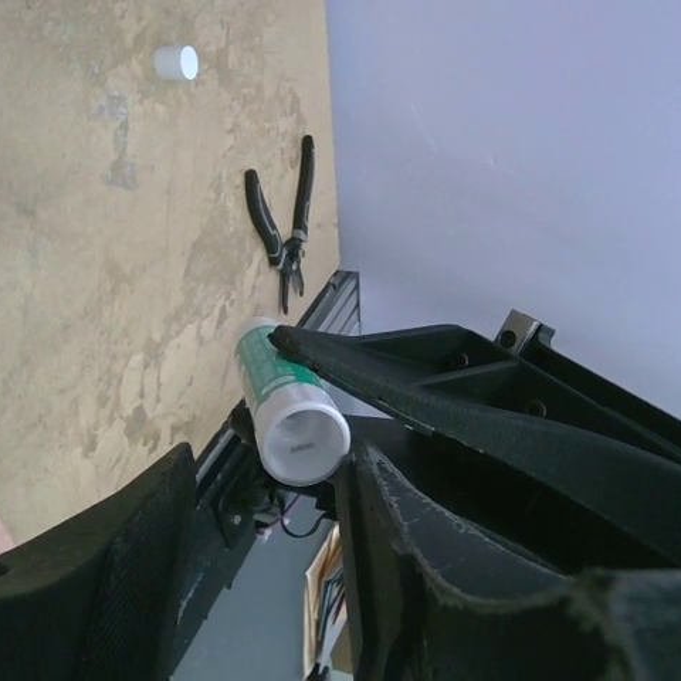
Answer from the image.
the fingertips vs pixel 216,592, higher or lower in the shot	higher
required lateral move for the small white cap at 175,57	left
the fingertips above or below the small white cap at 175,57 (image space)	below
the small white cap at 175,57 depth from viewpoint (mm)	374
